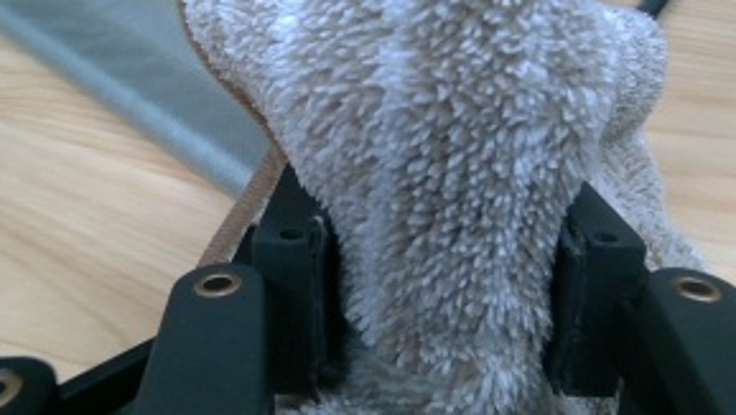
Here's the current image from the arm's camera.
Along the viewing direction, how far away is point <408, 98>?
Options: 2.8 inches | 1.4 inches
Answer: 2.8 inches
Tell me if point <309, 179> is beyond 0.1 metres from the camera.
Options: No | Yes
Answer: No
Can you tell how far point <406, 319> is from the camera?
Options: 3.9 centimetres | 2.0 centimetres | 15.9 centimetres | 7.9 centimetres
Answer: 7.9 centimetres
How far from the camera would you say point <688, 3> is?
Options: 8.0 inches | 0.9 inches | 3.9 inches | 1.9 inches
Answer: 8.0 inches
